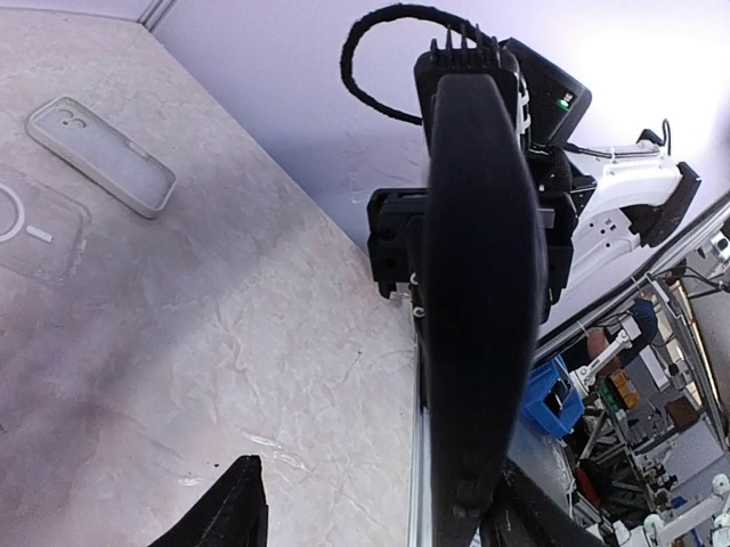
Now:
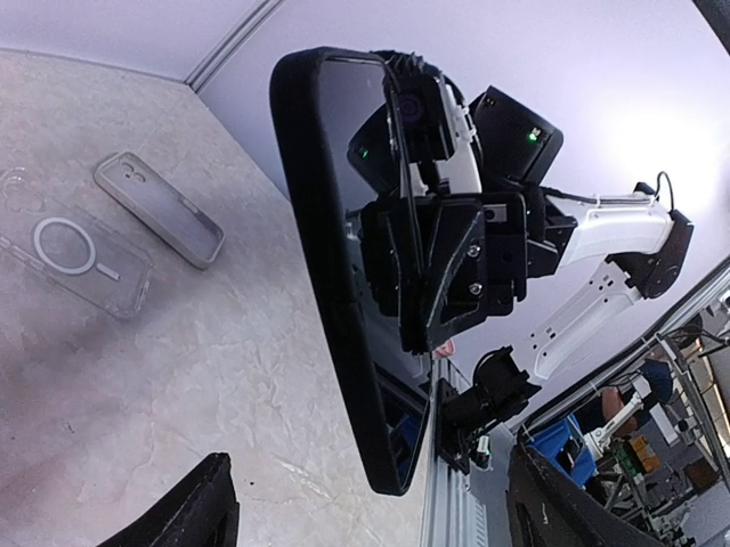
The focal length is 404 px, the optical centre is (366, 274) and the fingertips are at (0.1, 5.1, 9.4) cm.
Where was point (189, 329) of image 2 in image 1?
[136, 290]
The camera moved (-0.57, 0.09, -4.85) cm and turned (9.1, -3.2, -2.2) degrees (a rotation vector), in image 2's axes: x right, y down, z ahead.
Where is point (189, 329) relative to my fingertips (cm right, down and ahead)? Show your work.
Match in image 1: (136, 290)
Lens distortion: too large to triangulate
Depth ~ 30.9 cm
Right of the camera ~ -14.5 cm
Down from the camera ~ 4.6 cm
From the fingertips = (right, down, depth) - fingertips = (-14.5, 4.6, 30.9) - (0.1, 5.1, 9.4) = (-14.6, -0.5, 21.5) cm
Would closing now pinch that exact spot? no
